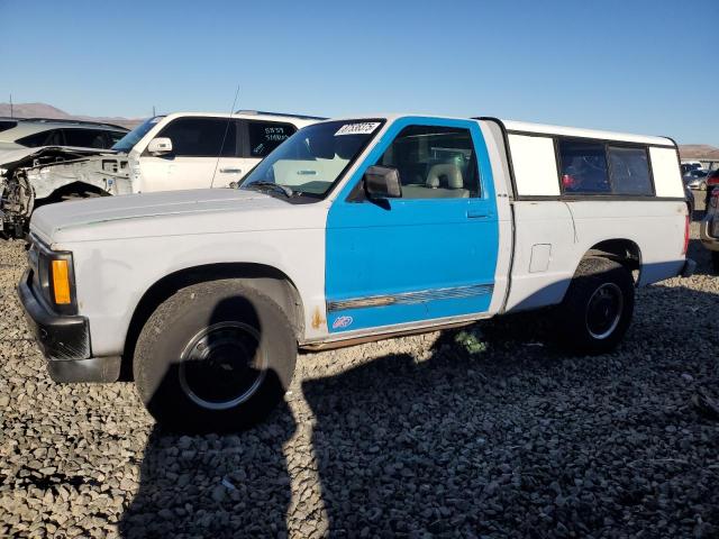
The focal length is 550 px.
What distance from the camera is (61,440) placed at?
316 cm

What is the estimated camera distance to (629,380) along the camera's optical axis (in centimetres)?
443

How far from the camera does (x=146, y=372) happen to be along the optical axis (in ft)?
9.89

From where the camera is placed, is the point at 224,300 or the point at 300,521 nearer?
the point at 300,521

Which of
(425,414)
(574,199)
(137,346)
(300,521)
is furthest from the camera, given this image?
(574,199)

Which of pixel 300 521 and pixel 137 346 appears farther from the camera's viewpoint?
pixel 137 346

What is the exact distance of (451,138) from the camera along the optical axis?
4129 millimetres

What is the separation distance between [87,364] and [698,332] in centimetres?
557

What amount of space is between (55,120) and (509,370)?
10803 mm

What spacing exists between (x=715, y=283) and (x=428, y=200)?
644cm

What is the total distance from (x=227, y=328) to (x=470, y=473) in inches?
62.3

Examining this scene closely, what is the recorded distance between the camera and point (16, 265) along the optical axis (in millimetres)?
7371

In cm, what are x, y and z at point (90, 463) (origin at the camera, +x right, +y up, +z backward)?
(-144, -104, -296)

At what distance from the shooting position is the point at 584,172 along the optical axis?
15.7 ft

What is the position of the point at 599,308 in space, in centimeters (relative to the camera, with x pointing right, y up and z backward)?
(214, -35, -491)

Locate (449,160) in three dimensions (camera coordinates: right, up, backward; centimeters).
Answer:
(68, 82, -414)

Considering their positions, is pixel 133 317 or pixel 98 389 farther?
pixel 98 389

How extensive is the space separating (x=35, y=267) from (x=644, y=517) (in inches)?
143

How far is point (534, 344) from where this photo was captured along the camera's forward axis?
5.22m

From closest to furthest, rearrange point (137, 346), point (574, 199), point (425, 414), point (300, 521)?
point (300, 521), point (137, 346), point (425, 414), point (574, 199)

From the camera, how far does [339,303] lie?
3.47 m

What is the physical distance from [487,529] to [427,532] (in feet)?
0.93

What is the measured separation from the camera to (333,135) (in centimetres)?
405
